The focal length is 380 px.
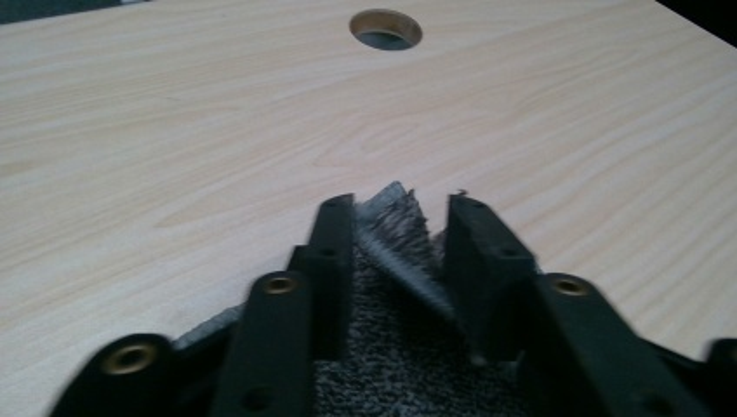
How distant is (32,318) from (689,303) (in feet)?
0.855

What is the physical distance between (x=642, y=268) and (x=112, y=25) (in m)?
0.317

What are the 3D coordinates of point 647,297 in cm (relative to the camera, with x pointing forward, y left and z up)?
(16.3, -12.2, -3.9)

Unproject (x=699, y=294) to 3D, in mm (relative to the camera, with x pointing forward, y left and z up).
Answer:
(167, -148, -38)

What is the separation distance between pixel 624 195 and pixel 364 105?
0.480ft

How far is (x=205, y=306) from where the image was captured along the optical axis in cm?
14.0

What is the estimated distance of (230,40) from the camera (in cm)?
23.0

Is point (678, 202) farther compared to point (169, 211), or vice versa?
point (678, 202)

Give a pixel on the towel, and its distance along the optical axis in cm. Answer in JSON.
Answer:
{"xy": [393, 223], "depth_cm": 16.1}

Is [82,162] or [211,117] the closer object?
[82,162]

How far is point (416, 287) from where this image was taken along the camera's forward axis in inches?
4.72

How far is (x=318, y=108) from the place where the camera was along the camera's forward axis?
8.08 inches

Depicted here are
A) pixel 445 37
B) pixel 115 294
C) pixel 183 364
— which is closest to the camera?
pixel 183 364

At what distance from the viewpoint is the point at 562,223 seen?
0.181 metres

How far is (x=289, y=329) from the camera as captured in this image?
0.197 feet

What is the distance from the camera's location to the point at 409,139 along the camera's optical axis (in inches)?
7.88

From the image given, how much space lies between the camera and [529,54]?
258 millimetres

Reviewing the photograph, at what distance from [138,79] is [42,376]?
150 millimetres
